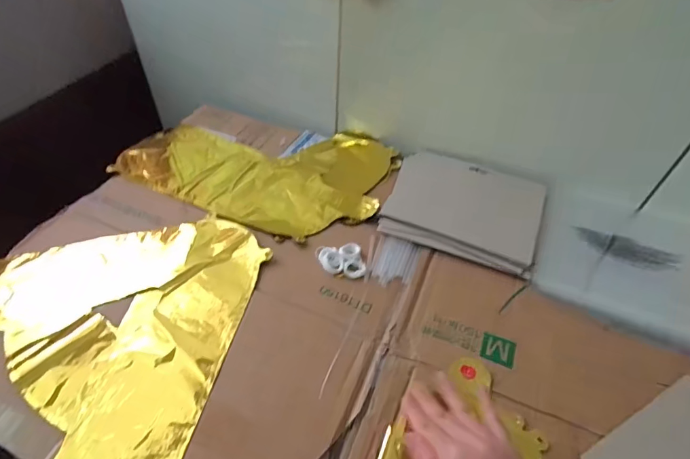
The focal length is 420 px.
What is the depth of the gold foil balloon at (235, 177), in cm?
65.8
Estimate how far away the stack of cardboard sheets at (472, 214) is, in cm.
57.3
